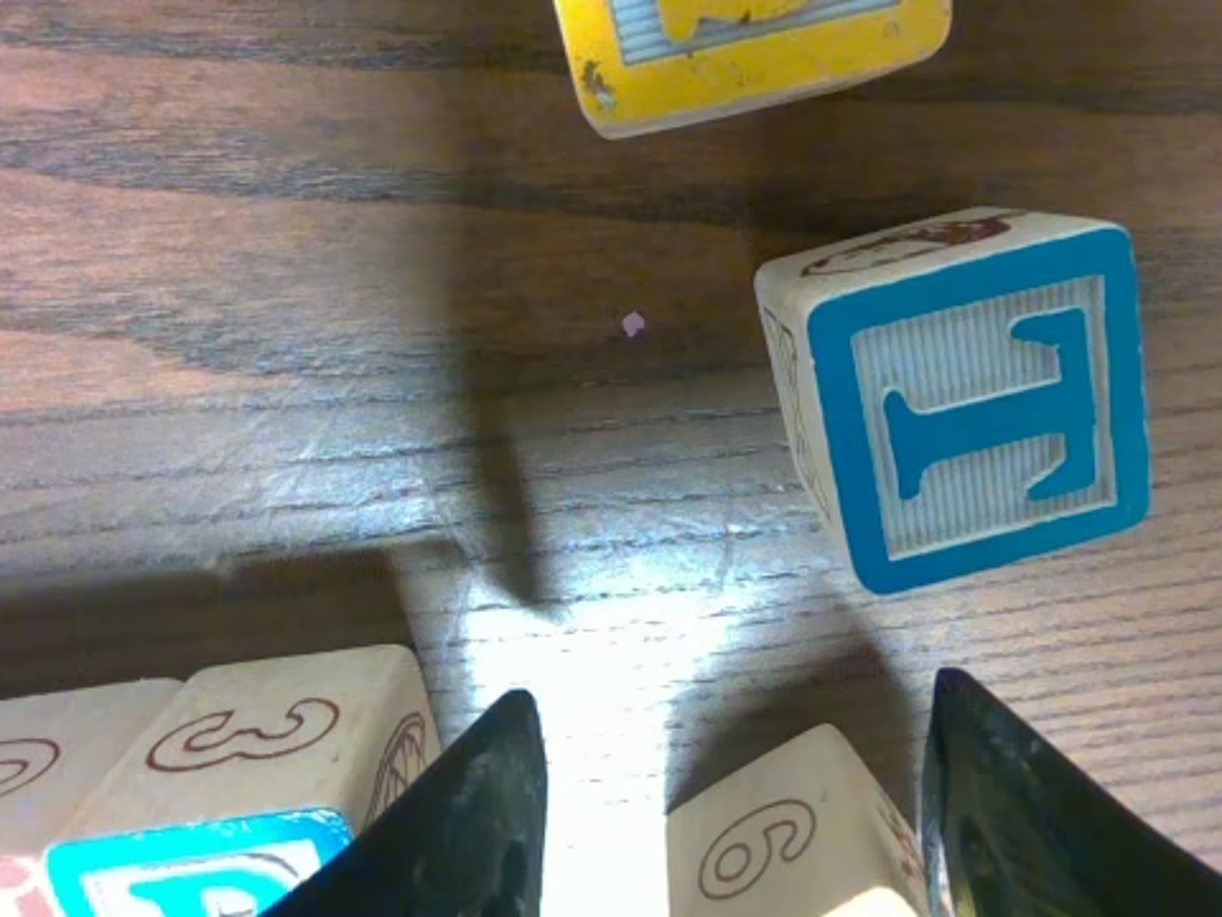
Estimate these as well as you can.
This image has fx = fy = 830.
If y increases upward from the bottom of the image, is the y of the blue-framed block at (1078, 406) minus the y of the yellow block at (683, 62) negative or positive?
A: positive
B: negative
B: negative
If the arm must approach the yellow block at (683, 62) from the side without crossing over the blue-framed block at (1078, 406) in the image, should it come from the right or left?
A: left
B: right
A: left
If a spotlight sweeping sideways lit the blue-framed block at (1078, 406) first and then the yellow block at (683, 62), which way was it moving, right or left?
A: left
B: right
A: left
